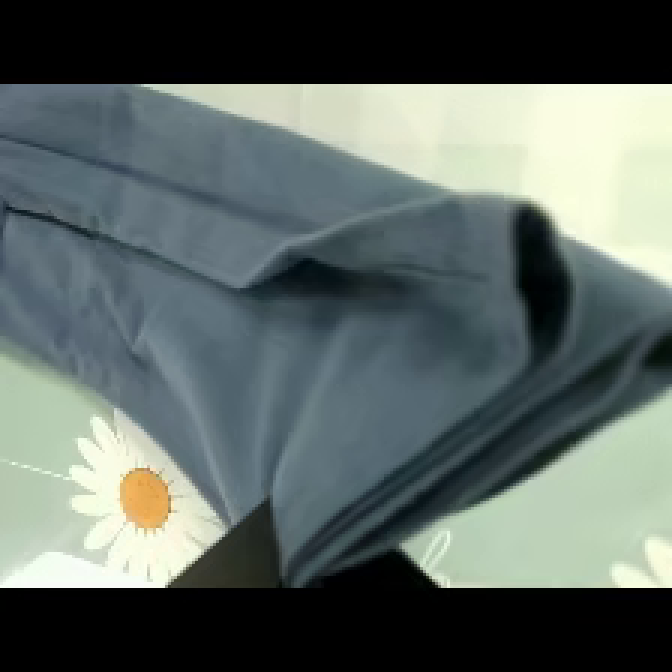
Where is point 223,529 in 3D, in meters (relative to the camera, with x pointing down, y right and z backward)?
(0.093, -0.041, -0.409)

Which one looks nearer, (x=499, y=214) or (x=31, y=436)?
(x=499, y=214)

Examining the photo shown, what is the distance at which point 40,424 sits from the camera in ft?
1.500

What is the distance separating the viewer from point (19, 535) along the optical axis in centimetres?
48.7

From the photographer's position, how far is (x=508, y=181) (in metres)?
0.310

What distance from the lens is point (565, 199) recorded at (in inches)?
11.89

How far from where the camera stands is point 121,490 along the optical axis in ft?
1.442

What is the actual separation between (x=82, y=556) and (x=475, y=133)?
1.174ft

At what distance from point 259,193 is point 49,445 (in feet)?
0.755

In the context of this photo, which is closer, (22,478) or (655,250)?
(655,250)

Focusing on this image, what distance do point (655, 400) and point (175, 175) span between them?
0.843ft

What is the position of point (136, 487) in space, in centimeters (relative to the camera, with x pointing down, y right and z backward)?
(7.2, -9.8, -43.3)

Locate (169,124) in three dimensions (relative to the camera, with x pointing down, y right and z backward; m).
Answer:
(-0.131, -0.064, -0.362)

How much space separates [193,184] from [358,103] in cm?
9.3

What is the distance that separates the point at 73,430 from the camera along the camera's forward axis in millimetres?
446

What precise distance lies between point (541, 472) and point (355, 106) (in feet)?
0.653

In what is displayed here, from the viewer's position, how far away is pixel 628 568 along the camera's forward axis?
1.064 feet

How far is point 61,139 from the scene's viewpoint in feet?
1.251

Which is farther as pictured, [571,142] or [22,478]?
[22,478]

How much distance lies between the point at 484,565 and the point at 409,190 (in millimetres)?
193

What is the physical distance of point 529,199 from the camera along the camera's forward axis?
30.7 cm
